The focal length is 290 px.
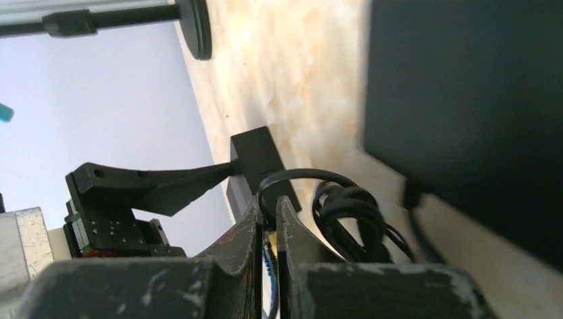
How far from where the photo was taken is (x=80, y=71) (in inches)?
24.33

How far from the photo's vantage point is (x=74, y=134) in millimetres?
606

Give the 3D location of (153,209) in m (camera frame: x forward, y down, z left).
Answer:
(0.246, 0.043, 0.109)

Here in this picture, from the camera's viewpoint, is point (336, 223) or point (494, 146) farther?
point (336, 223)

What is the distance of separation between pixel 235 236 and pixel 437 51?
76mm

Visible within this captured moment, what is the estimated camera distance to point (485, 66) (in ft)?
0.20

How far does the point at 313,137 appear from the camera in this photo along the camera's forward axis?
14.7 centimetres

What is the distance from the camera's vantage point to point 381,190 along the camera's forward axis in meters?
0.11

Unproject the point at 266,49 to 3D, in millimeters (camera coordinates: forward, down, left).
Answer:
(174, -66, 9)

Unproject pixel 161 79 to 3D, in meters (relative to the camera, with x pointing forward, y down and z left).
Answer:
(0.669, -0.184, 0.277)

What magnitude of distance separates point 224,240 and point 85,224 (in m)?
0.14

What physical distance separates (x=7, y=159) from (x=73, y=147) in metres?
0.11

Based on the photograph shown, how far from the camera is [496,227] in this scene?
6.8 centimetres

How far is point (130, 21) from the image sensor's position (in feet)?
1.01

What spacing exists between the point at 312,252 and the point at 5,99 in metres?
0.76

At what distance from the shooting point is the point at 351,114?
0.365ft

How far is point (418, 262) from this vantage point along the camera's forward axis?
9.8 cm

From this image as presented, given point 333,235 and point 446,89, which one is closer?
point 446,89

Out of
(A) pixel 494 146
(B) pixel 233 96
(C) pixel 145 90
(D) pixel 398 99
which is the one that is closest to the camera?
(A) pixel 494 146

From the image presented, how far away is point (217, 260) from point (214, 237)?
641mm

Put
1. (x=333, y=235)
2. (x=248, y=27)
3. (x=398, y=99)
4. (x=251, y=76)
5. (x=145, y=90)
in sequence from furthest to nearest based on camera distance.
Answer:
(x=145, y=90)
(x=251, y=76)
(x=248, y=27)
(x=333, y=235)
(x=398, y=99)

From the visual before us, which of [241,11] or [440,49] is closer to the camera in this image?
[440,49]

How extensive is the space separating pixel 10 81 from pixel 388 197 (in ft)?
2.53
